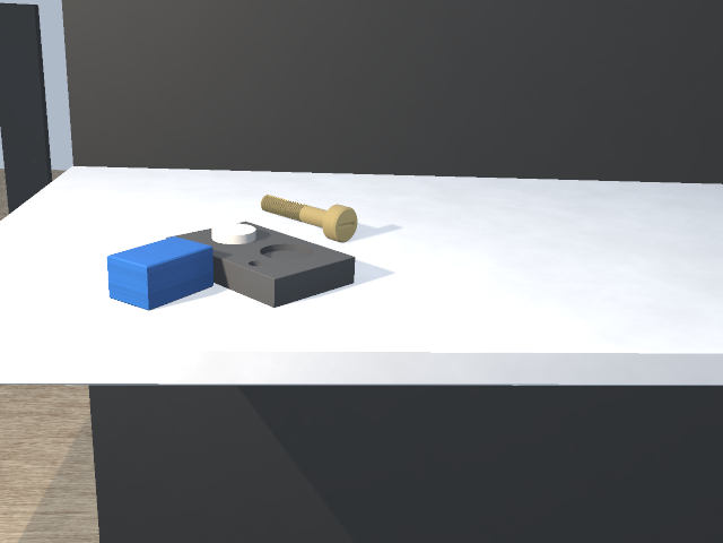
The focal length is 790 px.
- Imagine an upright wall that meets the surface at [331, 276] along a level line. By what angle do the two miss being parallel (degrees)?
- 0 degrees.
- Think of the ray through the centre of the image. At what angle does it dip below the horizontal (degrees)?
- 19 degrees.
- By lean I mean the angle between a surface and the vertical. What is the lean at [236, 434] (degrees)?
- 0 degrees.
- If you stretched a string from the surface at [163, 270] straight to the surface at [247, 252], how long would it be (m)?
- 0.092 m.
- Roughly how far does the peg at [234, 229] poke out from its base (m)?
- 0.009 m.
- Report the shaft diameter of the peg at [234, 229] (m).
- 0.041 m.
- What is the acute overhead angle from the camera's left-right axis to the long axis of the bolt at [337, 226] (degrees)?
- 41 degrees.
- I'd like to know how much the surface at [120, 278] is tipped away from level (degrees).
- 90 degrees.
